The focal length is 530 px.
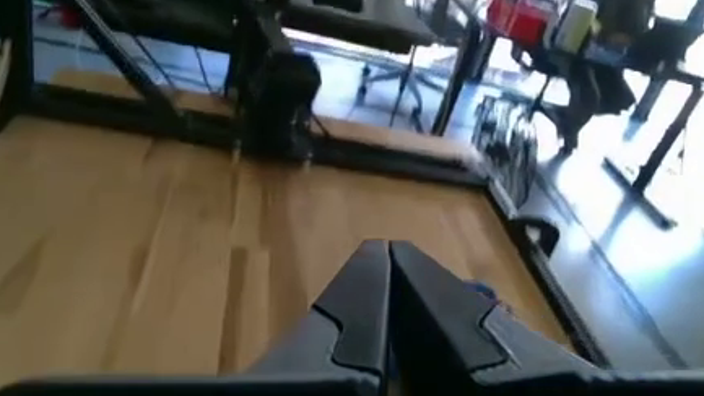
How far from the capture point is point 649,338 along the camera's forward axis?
83.43 inches

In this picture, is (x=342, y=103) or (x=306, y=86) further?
(x=342, y=103)

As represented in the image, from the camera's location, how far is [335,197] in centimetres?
76.6

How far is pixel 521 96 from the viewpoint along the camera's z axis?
3575 millimetres

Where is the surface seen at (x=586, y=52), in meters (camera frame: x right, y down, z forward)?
(1.119, -0.697, 2.495)

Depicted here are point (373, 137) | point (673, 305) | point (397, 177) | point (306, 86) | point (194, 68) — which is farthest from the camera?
point (673, 305)

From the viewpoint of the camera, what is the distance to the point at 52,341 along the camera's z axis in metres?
0.45

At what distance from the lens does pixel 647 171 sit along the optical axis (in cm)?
328.1

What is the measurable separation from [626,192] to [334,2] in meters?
3.18

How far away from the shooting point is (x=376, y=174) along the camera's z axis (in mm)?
853

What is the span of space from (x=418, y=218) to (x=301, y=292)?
253 mm

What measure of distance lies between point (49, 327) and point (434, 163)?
2.066 ft

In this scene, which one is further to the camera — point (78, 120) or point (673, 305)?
point (673, 305)

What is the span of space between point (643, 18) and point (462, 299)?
3.07 meters

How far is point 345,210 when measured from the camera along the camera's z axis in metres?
0.74

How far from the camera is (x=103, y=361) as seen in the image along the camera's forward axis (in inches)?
17.84

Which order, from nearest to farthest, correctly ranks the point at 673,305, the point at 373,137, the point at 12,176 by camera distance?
the point at 12,176 < the point at 373,137 < the point at 673,305

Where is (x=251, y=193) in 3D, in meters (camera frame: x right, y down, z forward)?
(-0.136, -0.006, 0.714)

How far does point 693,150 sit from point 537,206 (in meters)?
2.19

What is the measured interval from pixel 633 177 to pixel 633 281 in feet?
3.89

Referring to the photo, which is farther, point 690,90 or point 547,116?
point 547,116

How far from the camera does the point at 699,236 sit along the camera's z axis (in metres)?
3.01

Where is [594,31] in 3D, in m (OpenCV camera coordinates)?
(1.167, -0.804, 2.507)
